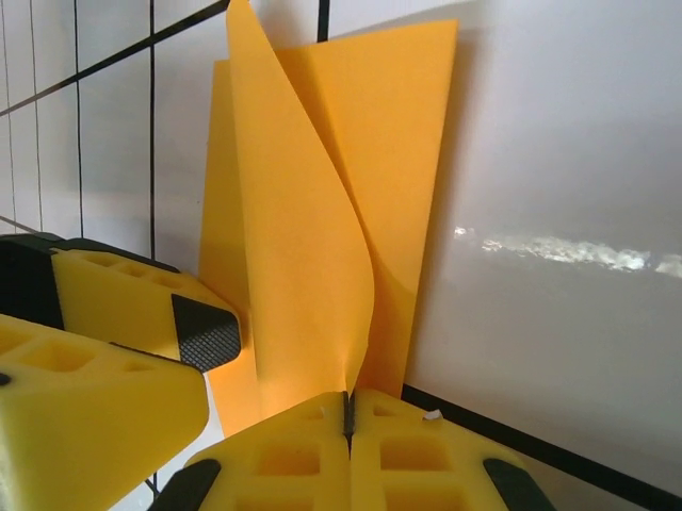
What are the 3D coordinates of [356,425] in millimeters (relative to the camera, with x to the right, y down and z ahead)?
(3, 29, 74)

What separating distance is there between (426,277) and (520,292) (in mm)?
19

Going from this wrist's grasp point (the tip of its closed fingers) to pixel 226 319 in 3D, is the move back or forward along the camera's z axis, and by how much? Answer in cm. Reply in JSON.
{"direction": "forward", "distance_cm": 3.9}

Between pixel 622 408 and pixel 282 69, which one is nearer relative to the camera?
pixel 622 408

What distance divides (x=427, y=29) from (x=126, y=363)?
0.09m

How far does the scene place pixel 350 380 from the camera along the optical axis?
0.09 m

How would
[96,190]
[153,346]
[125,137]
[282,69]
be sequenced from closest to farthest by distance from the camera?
[282,69], [153,346], [125,137], [96,190]

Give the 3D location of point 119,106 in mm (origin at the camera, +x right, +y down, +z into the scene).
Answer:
(-104, -72, 196)

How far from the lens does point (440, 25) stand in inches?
3.12

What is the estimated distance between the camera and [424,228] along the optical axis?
86 millimetres

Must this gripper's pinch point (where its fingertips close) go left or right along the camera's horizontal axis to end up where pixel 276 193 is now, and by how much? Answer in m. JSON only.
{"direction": "left", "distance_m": 0.018}

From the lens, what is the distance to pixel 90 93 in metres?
0.22

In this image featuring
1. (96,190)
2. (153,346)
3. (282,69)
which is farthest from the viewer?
(96,190)

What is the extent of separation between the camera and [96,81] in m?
0.21

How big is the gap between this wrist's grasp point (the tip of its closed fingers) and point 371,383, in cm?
0.9

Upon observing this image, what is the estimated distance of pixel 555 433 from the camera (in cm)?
7.2

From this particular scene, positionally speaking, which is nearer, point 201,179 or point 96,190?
point 201,179

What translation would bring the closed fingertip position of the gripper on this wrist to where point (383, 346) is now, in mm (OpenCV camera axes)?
(7, -15, 1)

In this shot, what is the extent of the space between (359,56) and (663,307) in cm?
7.4

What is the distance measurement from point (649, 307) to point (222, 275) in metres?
0.12

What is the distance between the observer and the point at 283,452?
0.233ft

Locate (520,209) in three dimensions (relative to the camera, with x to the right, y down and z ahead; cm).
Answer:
(3.2, -0.9, 7.4)

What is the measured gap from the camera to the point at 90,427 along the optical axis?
78mm

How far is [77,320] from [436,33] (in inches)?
5.14

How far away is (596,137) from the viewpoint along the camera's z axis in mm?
65

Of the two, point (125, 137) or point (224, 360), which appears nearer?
point (224, 360)

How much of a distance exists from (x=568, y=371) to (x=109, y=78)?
0.23m
